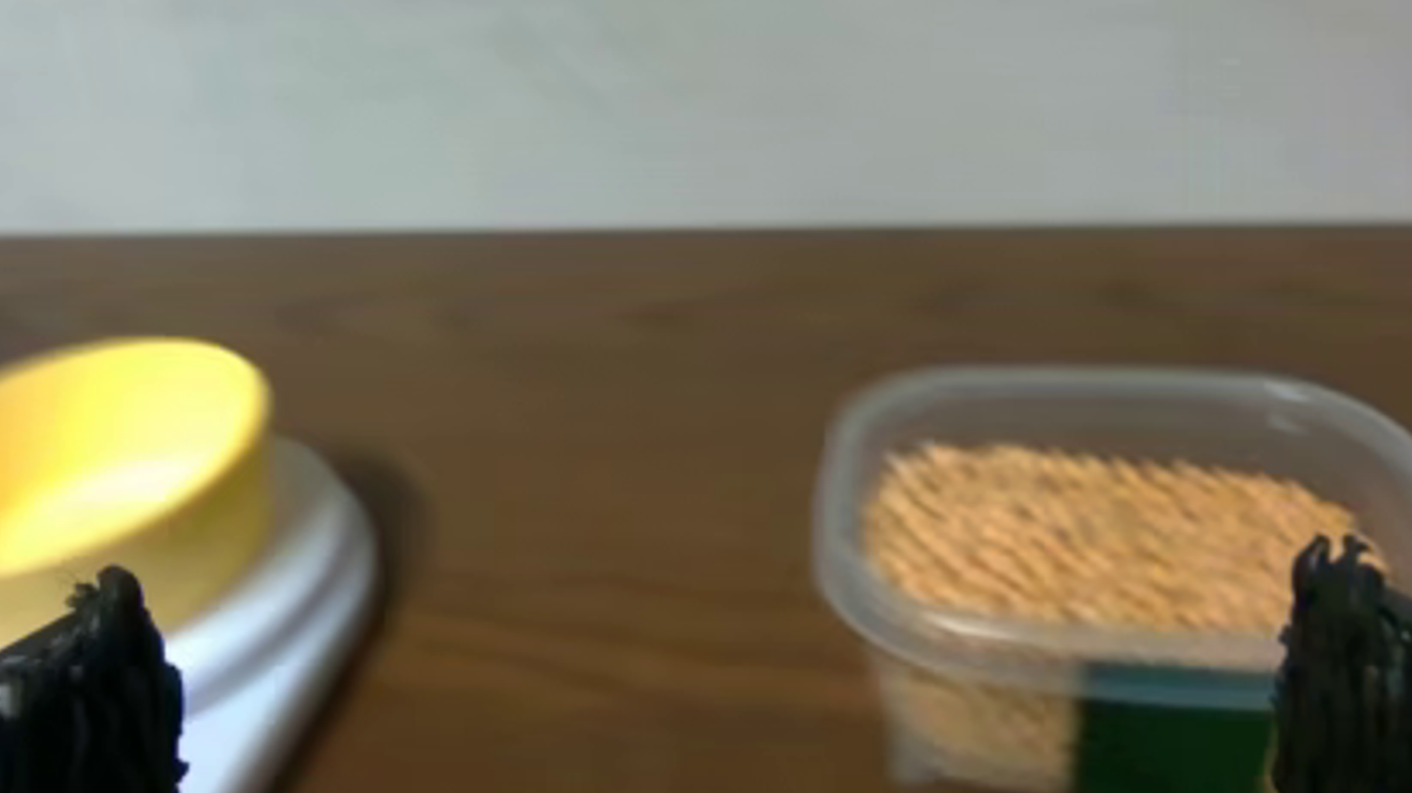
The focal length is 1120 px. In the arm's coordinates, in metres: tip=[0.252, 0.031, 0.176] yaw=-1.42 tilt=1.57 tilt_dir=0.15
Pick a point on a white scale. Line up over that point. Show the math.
White scale: at (259, 653)
Where the gripper would land: below the picture
Offset right in the picture ≈ -0.147 m
Offset up in the picture ≈ 0.179 m
Picture right, in the arm's axes = (cos(yaw), sin(yaw)) = (cos(-1.42), sin(-1.42)) = (0.150, -0.989)
Picture up, in the arm's axes = (-sin(yaw), cos(yaw)) = (0.989, 0.150)
Move = offset right × picture right + offset up × picture up = -0.147 × (0.150, -0.989) + 0.179 × (0.989, 0.150) = (0.155, 0.172) m
New position = tip + move = (0.252, 0.031) + (0.155, 0.172) = (0.407, 0.203) m
Length of the move = √(0.155² + 0.172²) = 0.232 m
Lined up to begin with (within 0.02 m)? 0.232 ≥ 0.02, so no
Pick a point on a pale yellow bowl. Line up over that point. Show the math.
Pale yellow bowl: at (70, 468)
Where the gripper would land: below the picture
Offset right in the picture ≈ -0.228 m
Offset up in the picture ≈ 0.241 m
Picture right, in the arm's axes = (cos(yaw), sin(yaw)) = (cos(-1.42), sin(-1.42)) = (0.150, -0.989)
Picture up, in the arm's axes = (-sin(yaw), cos(yaw)) = (0.989, 0.150)
Move = offset right × picture right + offset up × picture up = -0.228 × (0.150, -0.989) + 0.241 × (0.989, 0.150) = (0.204, 0.262) m
New position = tip + move = (0.252, 0.031) + (0.204, 0.262) = (0.456, 0.293) m
Length of the move = √(0.204² + 0.262²) = 0.332 m
Lined up to begin with (within 0.02 m)? 0.332 ≥ 0.02, so no
